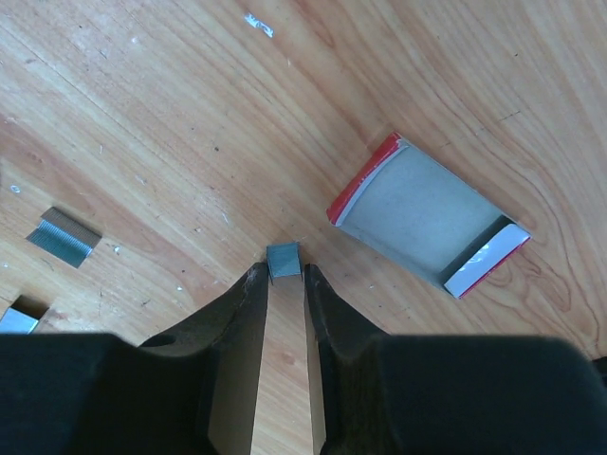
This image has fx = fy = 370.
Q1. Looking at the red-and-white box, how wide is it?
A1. 4 centimeters

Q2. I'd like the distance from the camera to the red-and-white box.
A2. 14 centimeters

